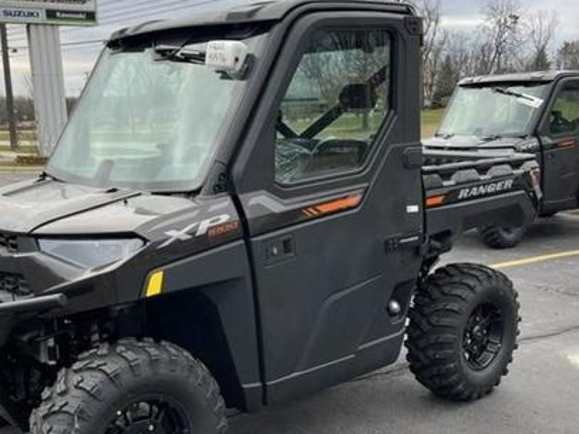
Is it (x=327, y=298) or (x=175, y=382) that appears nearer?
(x=175, y=382)

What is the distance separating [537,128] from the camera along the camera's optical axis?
970 centimetres

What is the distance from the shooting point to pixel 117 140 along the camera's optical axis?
3.59 m

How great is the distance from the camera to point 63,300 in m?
2.68

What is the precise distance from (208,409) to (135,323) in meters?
0.56

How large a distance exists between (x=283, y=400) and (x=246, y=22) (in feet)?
5.95

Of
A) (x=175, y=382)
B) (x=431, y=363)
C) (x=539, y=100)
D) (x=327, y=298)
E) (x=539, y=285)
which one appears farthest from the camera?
(x=539, y=100)

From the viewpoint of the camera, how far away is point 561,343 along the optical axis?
5668mm

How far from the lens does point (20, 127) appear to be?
2431 inches

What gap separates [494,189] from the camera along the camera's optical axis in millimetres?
4645

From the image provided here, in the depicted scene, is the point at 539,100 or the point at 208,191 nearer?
the point at 208,191

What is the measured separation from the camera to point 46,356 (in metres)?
3.00

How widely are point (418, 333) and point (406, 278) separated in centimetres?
49

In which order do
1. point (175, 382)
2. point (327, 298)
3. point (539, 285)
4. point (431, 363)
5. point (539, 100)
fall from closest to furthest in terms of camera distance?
1. point (175, 382)
2. point (327, 298)
3. point (431, 363)
4. point (539, 285)
5. point (539, 100)

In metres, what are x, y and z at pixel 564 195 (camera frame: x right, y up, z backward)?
(3.82, 0.29, -10.07)

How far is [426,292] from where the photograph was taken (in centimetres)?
436

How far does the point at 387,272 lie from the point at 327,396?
3.79 feet

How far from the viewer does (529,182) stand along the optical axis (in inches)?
194

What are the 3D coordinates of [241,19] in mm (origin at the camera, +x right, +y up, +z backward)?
(-228, 923, -3320)

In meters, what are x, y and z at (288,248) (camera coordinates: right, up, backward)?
(-0.01, -0.15, -3.30)

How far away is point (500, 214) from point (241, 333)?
7.52 feet

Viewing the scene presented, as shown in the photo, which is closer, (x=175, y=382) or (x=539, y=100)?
(x=175, y=382)

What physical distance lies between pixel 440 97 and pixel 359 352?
3079 centimetres
